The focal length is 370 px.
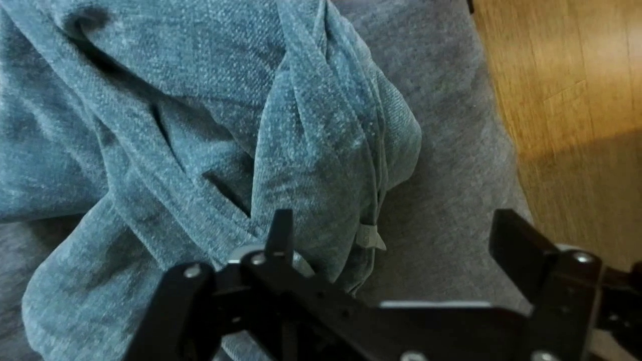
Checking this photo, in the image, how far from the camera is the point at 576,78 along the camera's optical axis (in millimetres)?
1024

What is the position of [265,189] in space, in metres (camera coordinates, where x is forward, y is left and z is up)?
(0.292, 0.046, -0.006)

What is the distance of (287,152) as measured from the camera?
267 millimetres

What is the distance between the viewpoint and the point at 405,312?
95mm

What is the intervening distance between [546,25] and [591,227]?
0.68m

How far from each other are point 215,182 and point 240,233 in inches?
1.84

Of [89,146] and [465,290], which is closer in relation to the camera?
[89,146]

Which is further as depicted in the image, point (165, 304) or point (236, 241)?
point (236, 241)

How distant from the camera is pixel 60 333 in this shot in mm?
414

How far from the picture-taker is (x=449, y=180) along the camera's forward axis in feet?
1.52

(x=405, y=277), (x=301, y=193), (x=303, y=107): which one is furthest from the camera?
(x=405, y=277)

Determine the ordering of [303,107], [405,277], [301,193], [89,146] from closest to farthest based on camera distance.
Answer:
[303,107] < [301,193] < [89,146] < [405,277]

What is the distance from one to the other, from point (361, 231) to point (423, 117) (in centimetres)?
15.2

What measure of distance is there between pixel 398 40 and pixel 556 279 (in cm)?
35.5

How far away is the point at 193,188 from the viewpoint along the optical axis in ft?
0.98

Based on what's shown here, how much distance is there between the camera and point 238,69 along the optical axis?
0.27 metres

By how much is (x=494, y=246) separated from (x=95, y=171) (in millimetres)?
401

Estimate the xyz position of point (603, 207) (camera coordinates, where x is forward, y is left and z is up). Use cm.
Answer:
(119.7, -90.8, -8.1)

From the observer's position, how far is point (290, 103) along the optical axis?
257 mm

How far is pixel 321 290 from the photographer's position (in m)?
0.09

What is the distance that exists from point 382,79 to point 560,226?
1134 millimetres

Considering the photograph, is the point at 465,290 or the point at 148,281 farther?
the point at 465,290

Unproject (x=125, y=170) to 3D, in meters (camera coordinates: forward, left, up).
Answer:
(0.351, 0.189, 0.012)
